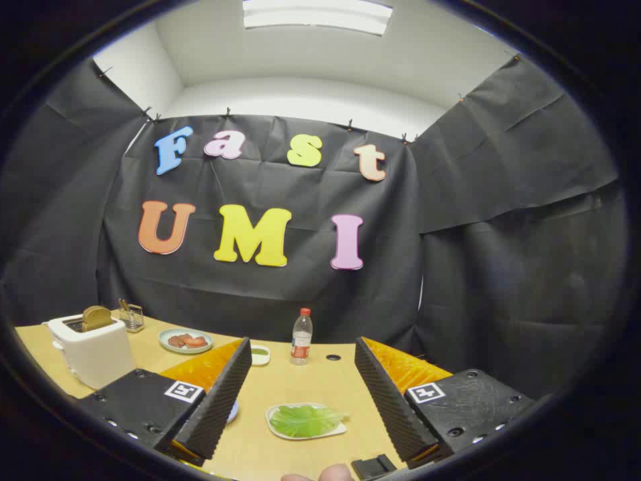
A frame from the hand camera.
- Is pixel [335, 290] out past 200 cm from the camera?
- no
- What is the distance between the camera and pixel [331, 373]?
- 53.0 cm
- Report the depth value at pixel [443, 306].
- 84.0 cm
